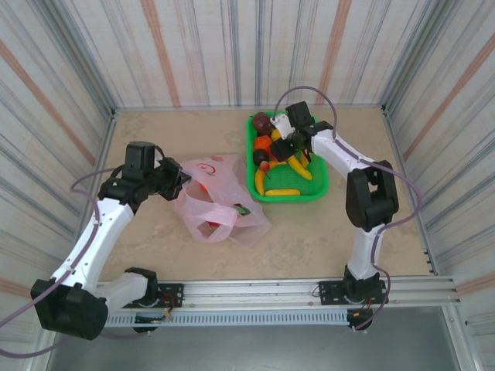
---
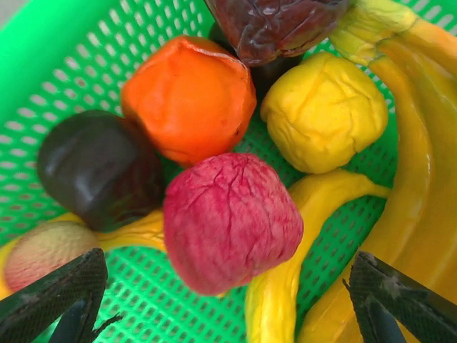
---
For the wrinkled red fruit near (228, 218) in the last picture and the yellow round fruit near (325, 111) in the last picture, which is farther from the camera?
the yellow round fruit
